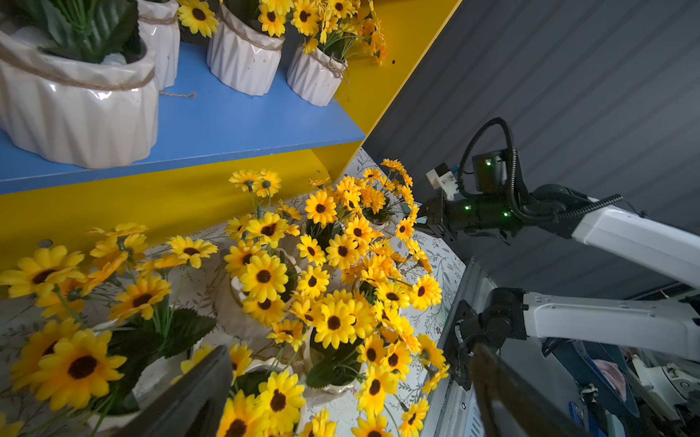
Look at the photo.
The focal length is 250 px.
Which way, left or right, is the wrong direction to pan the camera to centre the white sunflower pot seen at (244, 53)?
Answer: Right
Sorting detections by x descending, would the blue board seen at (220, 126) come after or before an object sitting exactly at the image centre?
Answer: After
